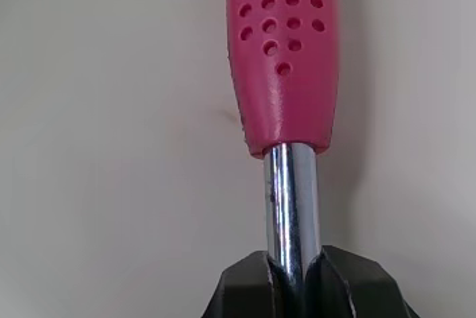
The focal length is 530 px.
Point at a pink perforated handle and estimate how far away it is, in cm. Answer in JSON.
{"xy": [283, 41], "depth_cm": 9.5}
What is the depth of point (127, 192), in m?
0.106
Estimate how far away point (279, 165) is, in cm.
9.4
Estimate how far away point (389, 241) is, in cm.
9.9
